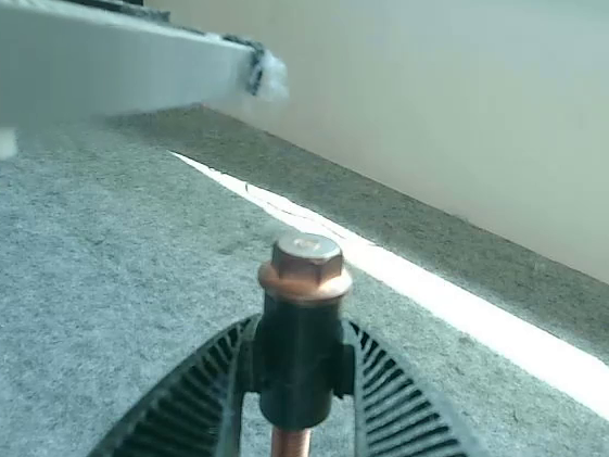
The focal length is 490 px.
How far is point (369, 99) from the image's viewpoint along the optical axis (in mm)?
526

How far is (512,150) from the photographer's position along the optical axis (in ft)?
1.47

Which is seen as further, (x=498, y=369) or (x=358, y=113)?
(x=358, y=113)

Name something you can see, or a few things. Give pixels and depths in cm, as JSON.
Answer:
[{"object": "black sleeve", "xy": [296, 366], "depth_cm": 11.0}]

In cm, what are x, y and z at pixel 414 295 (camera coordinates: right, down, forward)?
(8.3, 5.1, 36.8)

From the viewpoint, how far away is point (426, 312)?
0.35 meters

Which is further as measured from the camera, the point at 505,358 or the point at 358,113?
the point at 358,113

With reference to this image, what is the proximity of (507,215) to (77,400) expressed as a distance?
0.39 meters

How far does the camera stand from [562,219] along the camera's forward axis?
436 mm

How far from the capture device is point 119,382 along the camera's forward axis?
0.27 m

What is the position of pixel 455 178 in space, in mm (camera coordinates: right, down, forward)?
(153, -51, 489)

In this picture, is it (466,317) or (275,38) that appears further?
(275,38)

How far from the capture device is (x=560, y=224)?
0.44m

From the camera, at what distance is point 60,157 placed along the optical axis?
0.49 metres

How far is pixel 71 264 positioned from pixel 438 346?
0.26 meters

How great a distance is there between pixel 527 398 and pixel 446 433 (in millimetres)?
247

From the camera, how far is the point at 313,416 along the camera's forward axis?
0.12 meters

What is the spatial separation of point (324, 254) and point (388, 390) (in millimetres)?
30
